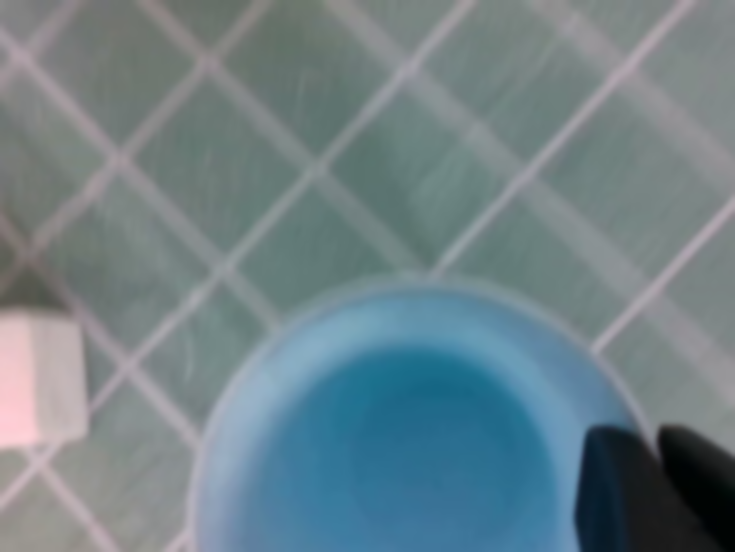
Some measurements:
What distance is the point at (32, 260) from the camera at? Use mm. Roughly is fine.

The depth is 274 mm.

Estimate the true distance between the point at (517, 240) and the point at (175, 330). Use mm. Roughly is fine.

Best guess: 135 mm.

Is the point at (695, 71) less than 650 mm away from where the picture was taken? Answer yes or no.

yes

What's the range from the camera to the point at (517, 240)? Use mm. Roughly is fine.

Looks like 263 mm.

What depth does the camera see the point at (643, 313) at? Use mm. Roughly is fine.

Around 257 mm.

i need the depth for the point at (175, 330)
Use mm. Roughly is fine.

About 268 mm from the camera.

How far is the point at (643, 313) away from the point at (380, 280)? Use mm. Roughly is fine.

Around 97 mm, point to point.

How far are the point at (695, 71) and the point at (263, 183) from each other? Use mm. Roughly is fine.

169 mm

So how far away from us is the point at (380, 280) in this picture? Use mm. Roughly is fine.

Estimated at 266 mm.

